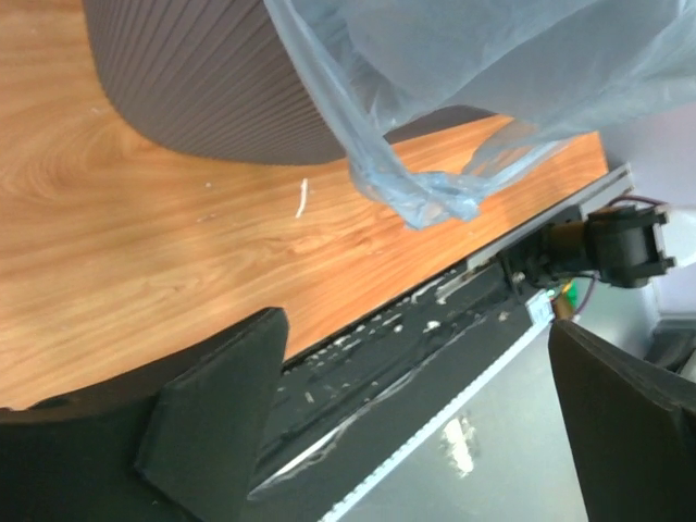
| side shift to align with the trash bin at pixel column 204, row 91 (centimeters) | 10.2 to the left |
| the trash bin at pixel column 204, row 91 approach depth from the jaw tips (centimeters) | 12.0 |
